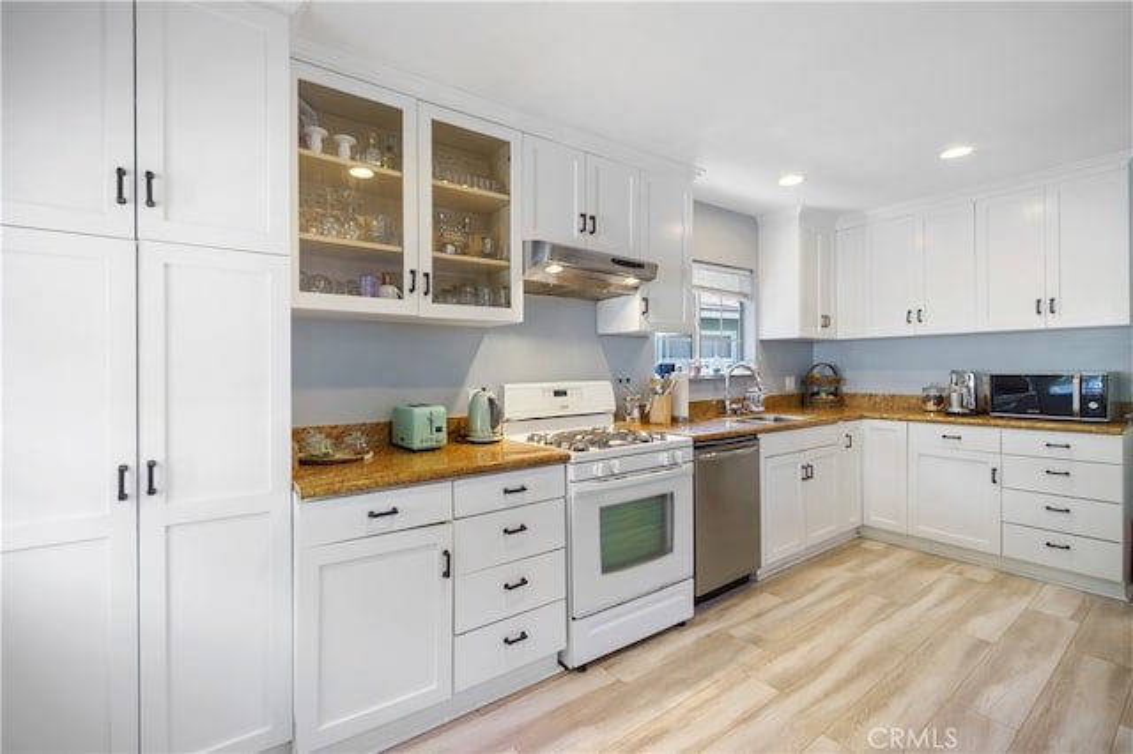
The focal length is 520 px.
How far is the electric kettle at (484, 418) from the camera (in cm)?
243.8
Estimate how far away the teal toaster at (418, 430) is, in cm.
225.4
